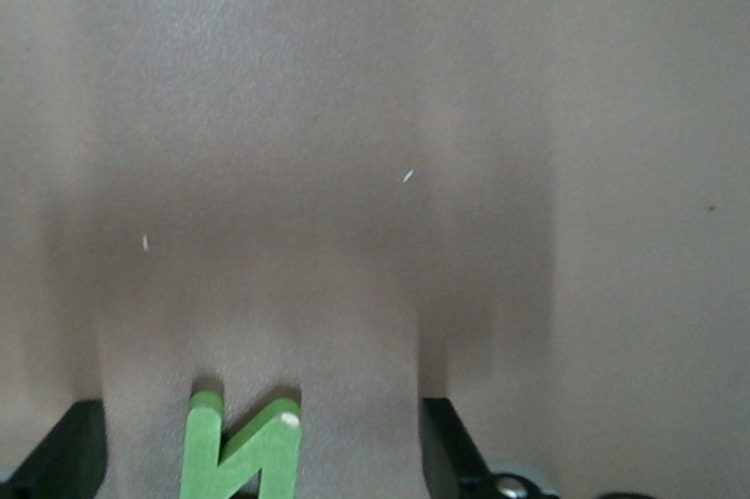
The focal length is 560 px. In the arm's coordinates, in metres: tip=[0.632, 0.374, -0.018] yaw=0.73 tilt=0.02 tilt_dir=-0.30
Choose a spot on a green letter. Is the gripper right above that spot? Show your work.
Green letter: pixel (265, 446)
Spot straight below the gripper: (263, 410)
Gap right in the image ≈ 0.001 m
Gap up in the image ≈ 0.003 m
Image right, in the arm's axes = (cos(yaw), sin(yaw)) = (cos(0.73), sin(0.73)) = (0.745, 0.667)
Image up, in the arm's axes = (-sin(yaw), cos(yaw)) = (-0.667, 0.745)
Move = gap right × image right + gap up × image up = 0.001 × (0.745, 0.667) + 0.003 × (-0.667, 0.745) = (-0.001, 0.003) m
Target = tip + move = (0.632, 0.374) + (-0.001, 0.003) = (0.631, 0.377) m
Length of the move = √((-0.001)² + 0.003²) = 0.003 m
Lined up (within 0.02 m)? 0.003 < 0.02, so yes
